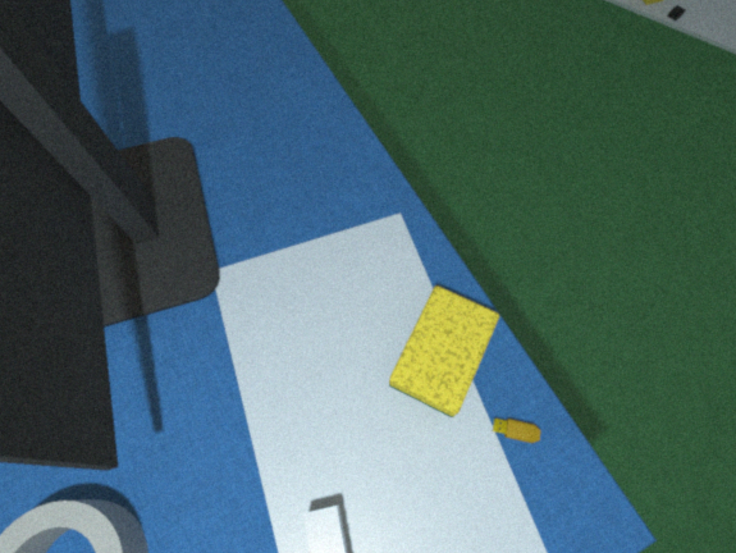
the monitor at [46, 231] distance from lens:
0.355 m
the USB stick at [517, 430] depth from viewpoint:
0.459 m
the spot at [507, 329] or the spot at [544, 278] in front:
The spot at [507, 329]
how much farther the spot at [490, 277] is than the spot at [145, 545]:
0.868 m
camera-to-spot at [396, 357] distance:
0.498 m
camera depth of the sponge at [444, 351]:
0.470 m
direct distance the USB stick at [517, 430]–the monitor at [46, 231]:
0.425 m
